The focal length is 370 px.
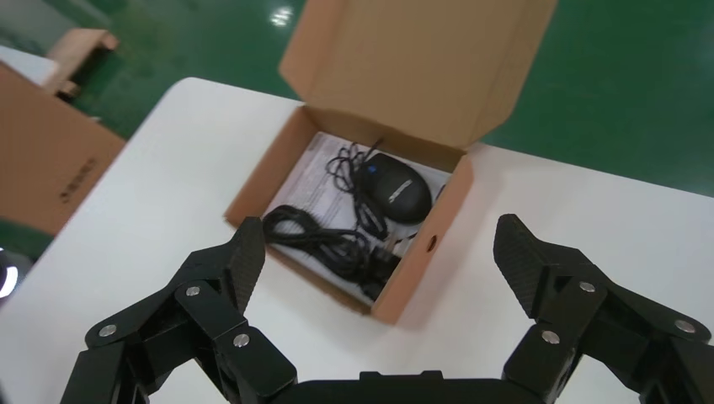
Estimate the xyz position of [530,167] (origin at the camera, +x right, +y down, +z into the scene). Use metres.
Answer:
(0.178, -0.041, 0.379)

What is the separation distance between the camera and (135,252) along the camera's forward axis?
590 mm

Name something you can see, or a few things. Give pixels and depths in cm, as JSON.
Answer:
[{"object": "mouse", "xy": [398, 187], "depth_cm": 39.2}, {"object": "bench", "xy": [589, 219], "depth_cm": 33.7}, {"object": "box", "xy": [354, 210], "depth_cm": 41.2}]

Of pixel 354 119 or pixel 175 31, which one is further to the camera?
pixel 175 31

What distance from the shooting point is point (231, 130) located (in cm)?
61.3

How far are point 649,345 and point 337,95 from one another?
41.5cm

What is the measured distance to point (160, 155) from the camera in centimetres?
67.7

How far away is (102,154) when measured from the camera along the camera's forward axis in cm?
144.8

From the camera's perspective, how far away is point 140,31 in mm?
2567

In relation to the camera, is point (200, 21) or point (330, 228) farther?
point (200, 21)

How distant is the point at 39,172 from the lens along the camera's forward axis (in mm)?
1266

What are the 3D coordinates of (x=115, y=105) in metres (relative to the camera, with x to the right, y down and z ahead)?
(-1.545, -0.639, 2.309)

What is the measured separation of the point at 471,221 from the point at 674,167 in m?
0.97

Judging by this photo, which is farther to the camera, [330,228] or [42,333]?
[42,333]

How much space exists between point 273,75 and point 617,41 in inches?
55.29

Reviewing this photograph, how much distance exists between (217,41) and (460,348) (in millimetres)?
2254

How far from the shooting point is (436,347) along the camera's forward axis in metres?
0.35

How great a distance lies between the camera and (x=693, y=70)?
1064 millimetres
